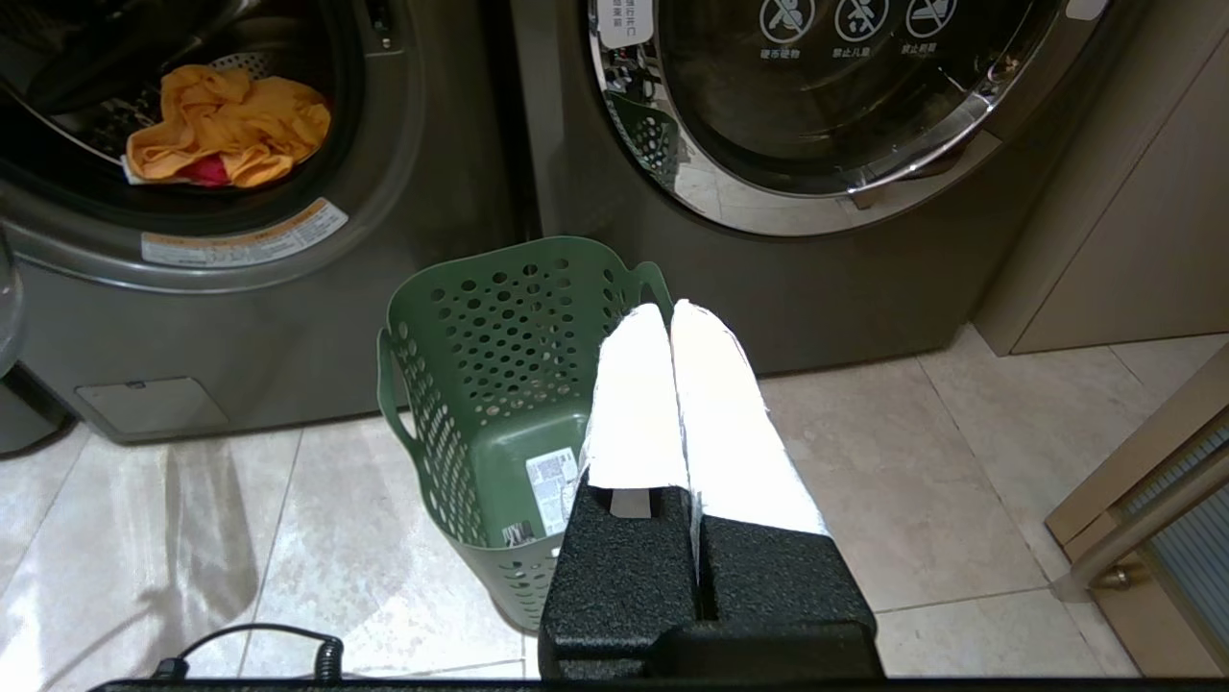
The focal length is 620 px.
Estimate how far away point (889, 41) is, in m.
0.626
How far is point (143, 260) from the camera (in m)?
0.739
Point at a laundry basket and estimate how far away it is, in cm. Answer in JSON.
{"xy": [481, 383], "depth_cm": 87.4}
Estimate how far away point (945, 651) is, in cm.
73.0
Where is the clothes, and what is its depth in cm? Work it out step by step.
Pixel: (225, 125)
Edges: (226, 186), (232, 69)
Apparent span = √((232 − 226)² + (186 − 69)²) = 117 px
True span ≈ 15.5 cm
Distance from the camera = focal length × true span / apparent span = 620 × 15.5 / 117 = 82.1 cm
